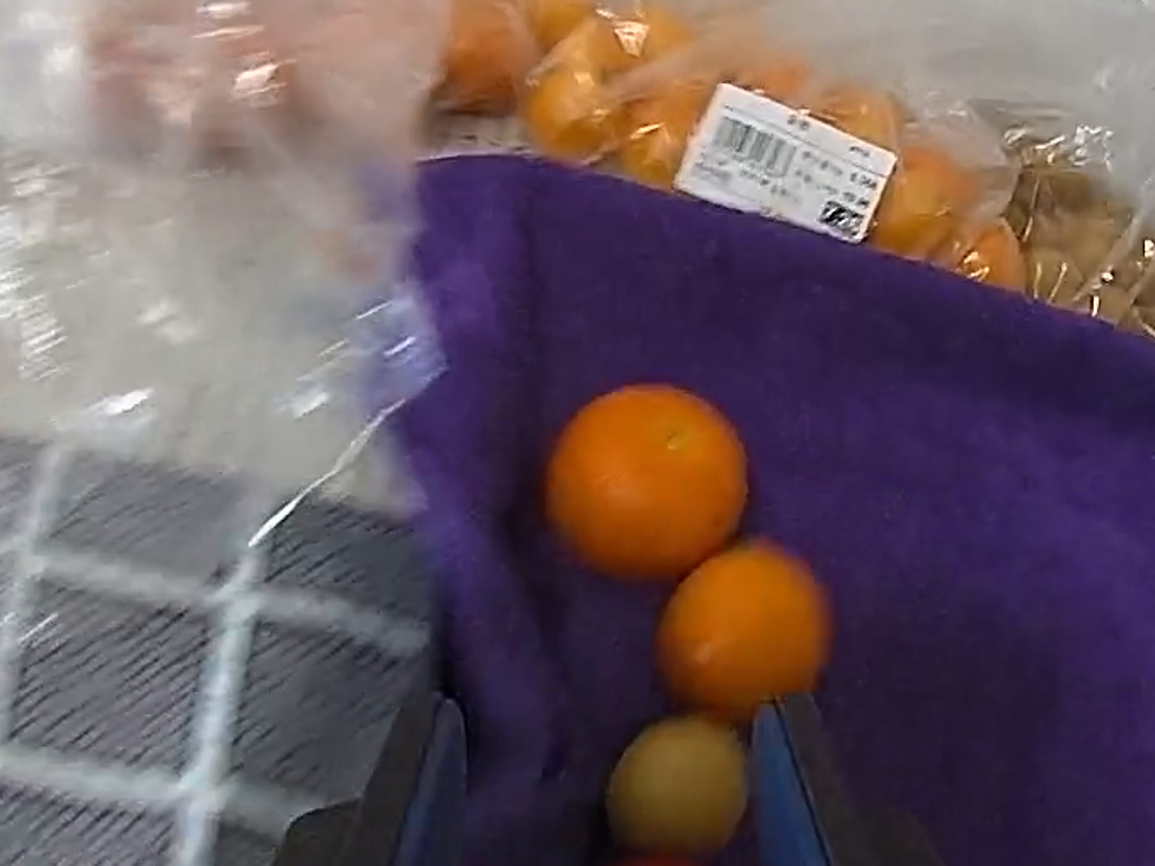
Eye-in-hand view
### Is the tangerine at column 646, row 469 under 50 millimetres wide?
yes

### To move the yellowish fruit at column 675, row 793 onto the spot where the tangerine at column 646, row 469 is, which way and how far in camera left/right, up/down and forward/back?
left 4 millimetres / up 54 millimetres / forward 31 millimetres

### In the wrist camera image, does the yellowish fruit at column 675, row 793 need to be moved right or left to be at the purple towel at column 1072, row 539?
right

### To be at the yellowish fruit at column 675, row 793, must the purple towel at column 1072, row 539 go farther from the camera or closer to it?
closer

